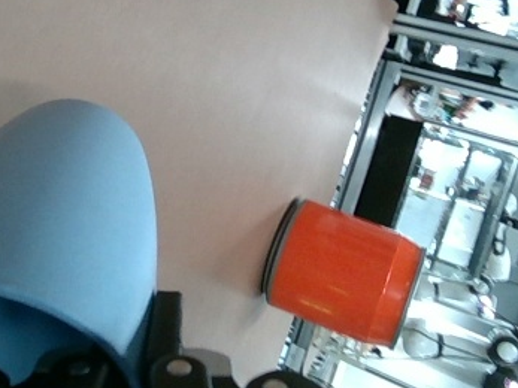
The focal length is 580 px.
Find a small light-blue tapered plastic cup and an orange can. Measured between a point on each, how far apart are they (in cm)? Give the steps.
Small light-blue tapered plastic cup: at (24, 260), depth ≈ 11.9 cm
Orange can: at (341, 270), depth ≈ 83.7 cm
Gap across the image ≈ 31.9 cm
Depth gap = 83.7 - 11.9 = 71.8 cm
Straight-line distance = √(gap across the image² + depth gap²) = √(31.9² + 71.8²) = 78.6 cm
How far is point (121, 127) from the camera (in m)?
0.204
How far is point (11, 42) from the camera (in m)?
0.249
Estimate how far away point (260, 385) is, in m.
0.113
